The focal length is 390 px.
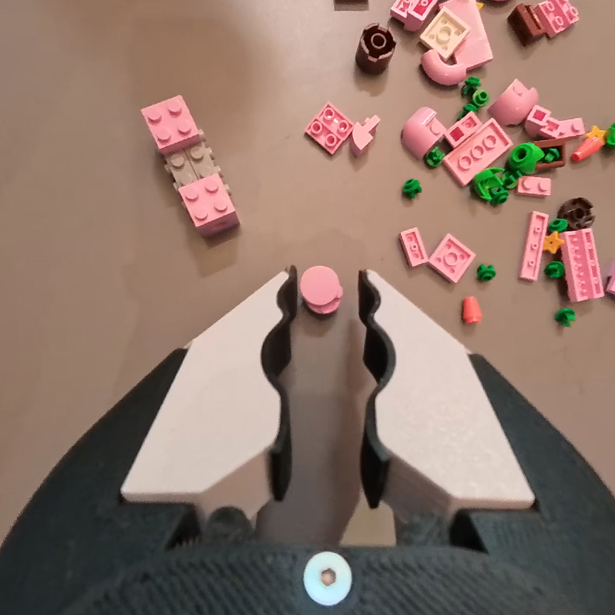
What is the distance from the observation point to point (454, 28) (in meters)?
0.174

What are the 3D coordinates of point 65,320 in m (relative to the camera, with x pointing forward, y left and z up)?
(0.165, 0.096, -0.006)

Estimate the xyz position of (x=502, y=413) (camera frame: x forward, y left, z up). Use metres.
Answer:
(0.075, -0.039, -0.021)

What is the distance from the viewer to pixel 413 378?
0.085 metres

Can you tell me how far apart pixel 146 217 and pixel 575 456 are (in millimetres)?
166

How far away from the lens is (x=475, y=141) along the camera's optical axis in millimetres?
178

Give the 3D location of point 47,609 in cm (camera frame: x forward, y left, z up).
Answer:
(5.2, 3.3, -3.9)

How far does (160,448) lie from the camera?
2.85 inches

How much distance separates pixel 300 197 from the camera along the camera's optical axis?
17.3 centimetres

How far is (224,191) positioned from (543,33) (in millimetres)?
170

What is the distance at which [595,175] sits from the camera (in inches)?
7.17

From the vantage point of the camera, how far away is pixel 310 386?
17.0 cm

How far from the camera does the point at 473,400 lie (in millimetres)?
79

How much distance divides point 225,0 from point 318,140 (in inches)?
2.87

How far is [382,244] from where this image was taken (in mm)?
175
